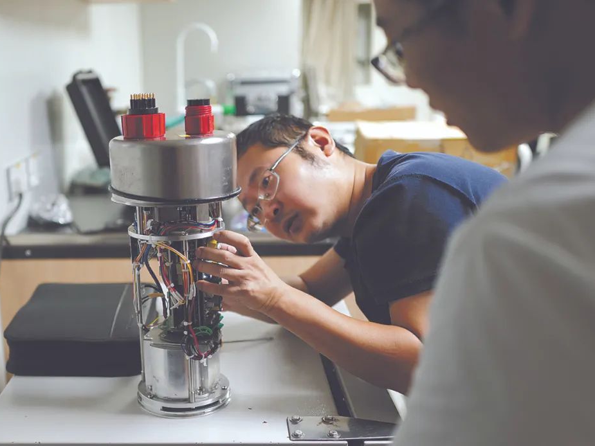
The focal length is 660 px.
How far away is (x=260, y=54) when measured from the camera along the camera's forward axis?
5006 millimetres

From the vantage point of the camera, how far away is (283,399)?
104 centimetres

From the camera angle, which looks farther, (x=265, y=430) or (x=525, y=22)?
(x=265, y=430)

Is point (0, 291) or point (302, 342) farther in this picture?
point (0, 291)

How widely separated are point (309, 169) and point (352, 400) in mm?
497

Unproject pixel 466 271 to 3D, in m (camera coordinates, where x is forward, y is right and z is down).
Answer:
(0.38, 0.10, 0.03)

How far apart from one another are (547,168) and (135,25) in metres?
4.36

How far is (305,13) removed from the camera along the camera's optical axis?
17.0ft

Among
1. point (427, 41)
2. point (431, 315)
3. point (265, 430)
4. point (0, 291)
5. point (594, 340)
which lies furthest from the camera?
point (0, 291)

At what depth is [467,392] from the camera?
38 cm

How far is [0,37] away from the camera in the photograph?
1777 mm

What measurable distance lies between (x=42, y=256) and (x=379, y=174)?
103 centimetres

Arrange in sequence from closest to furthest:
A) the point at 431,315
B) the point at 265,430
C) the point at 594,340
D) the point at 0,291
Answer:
the point at 594,340 < the point at 431,315 < the point at 265,430 < the point at 0,291

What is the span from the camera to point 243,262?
1024 mm

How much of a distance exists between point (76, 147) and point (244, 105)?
2.86 ft

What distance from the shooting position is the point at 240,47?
4.98 metres

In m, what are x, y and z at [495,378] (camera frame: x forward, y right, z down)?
(0.37, 0.11, 0.09)

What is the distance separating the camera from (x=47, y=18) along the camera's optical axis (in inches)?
87.3

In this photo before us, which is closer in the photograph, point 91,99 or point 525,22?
point 525,22

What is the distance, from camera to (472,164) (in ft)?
4.06

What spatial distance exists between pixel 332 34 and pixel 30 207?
3.77m

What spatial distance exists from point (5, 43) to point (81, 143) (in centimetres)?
84

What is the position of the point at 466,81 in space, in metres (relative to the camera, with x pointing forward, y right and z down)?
(0.50, 0.13, -0.11)
